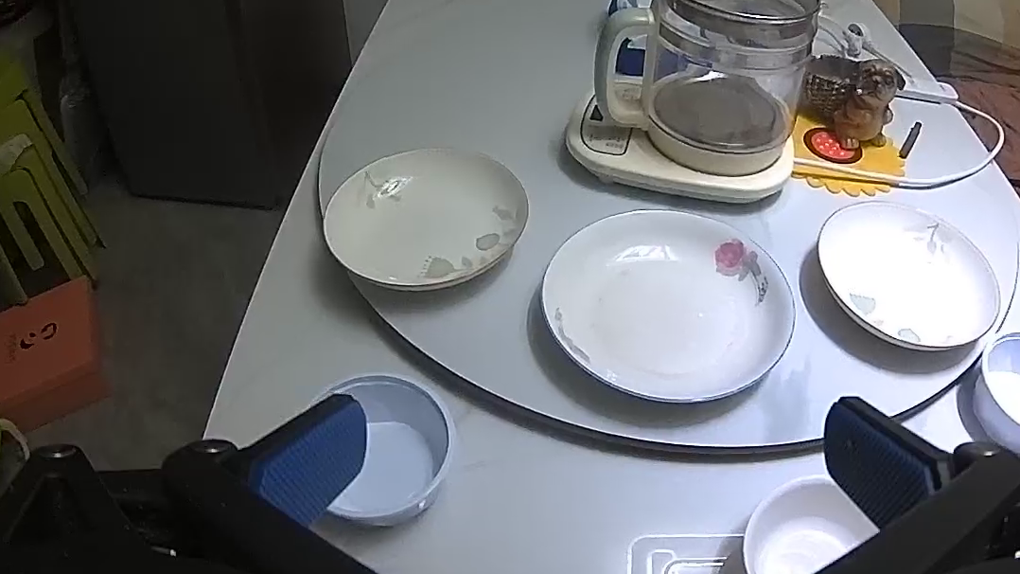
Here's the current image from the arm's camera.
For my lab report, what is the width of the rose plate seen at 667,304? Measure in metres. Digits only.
0.20
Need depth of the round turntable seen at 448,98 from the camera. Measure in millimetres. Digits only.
849
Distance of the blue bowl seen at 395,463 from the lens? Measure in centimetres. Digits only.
51
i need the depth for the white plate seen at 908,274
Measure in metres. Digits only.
0.66
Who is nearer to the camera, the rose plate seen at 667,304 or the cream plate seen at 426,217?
rose plate
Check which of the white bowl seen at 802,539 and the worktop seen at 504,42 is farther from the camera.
worktop
